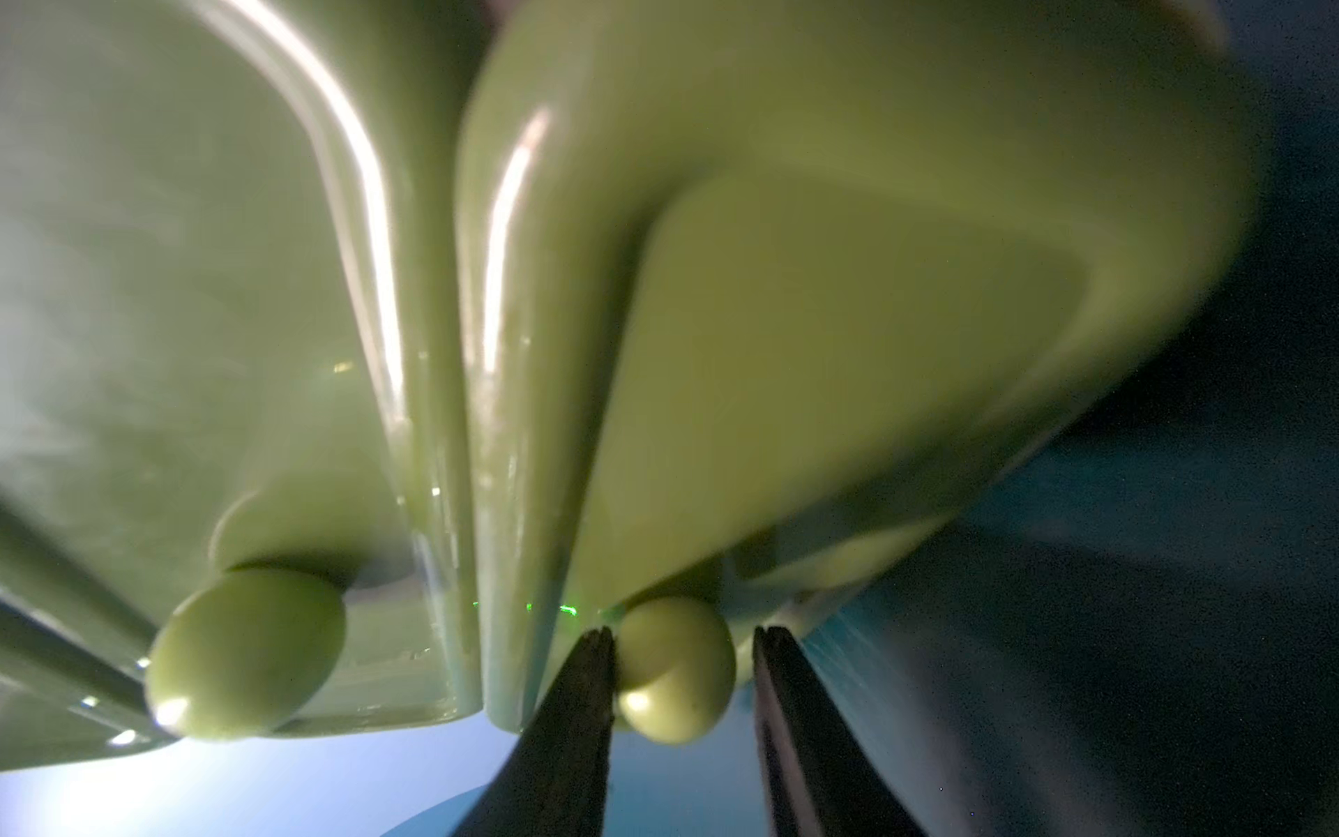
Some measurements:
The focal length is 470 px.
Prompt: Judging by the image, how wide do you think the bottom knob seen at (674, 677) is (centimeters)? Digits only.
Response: 2.0

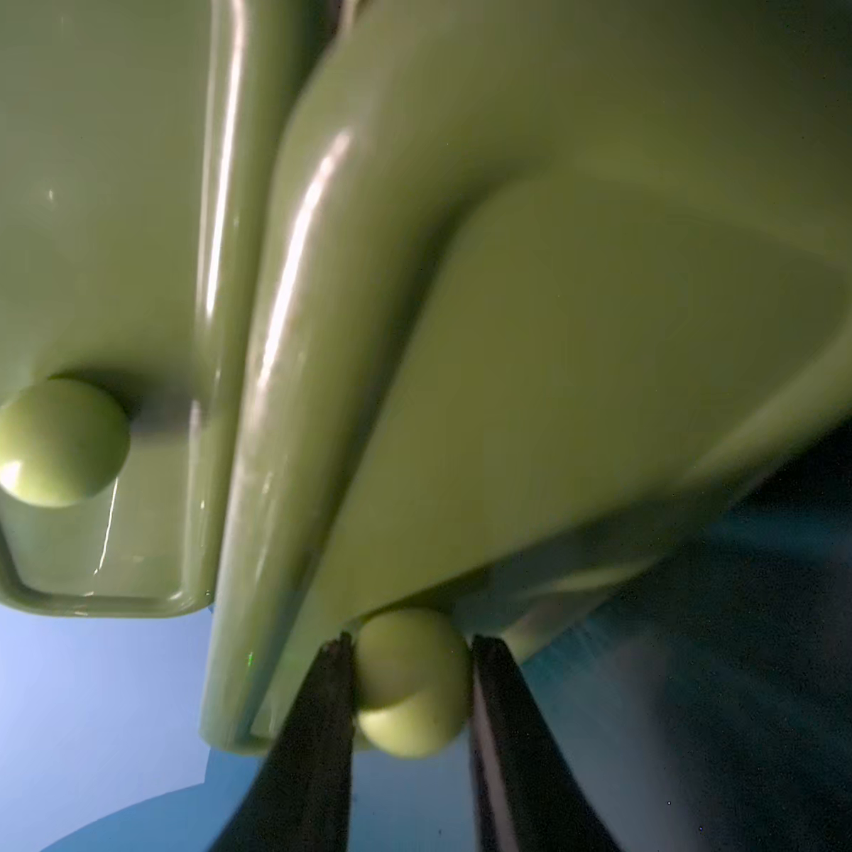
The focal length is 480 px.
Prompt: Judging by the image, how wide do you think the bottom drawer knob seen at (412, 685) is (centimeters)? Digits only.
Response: 2.0

